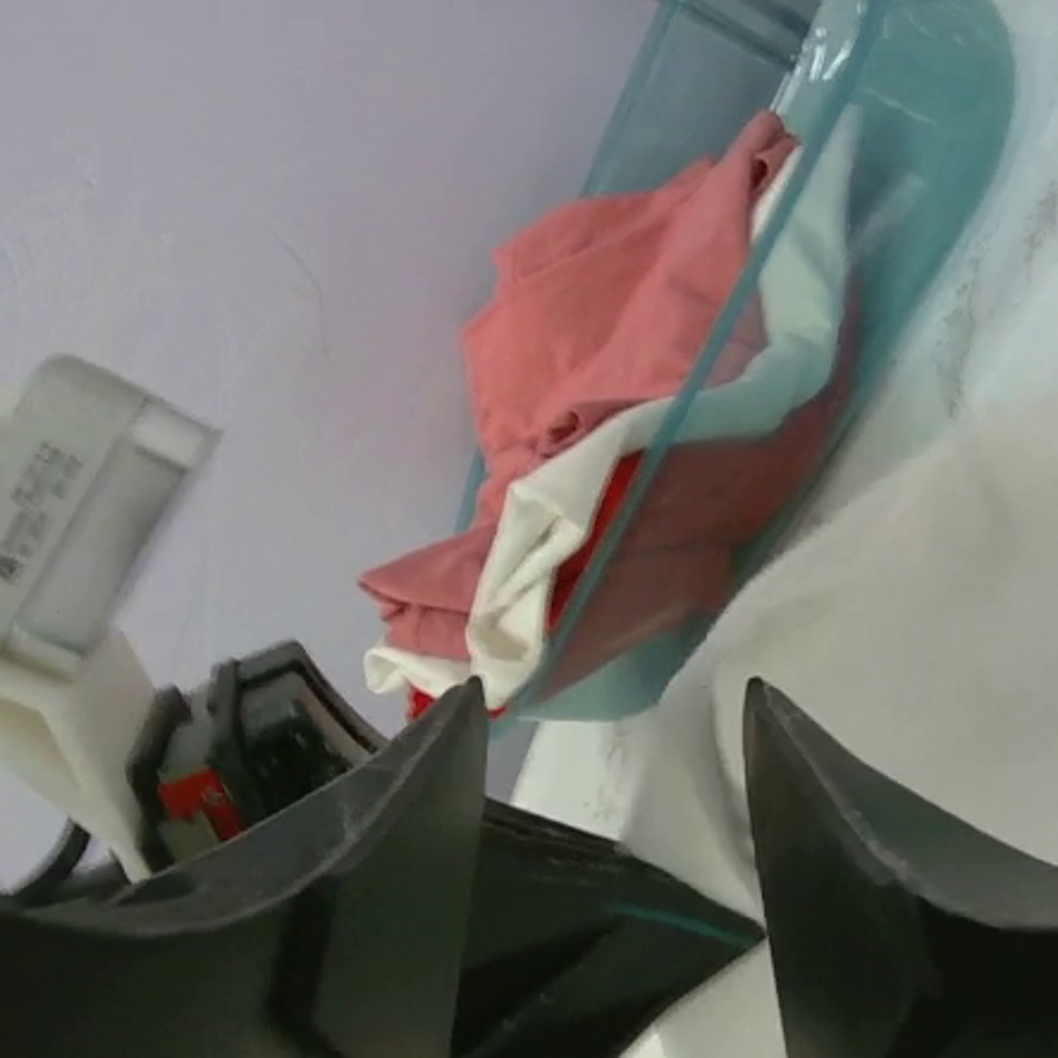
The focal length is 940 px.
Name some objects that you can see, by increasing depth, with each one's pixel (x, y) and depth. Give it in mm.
- clear plastic bin: [899, 111]; 326 mm
- red cloth: [605, 306]; 461 mm

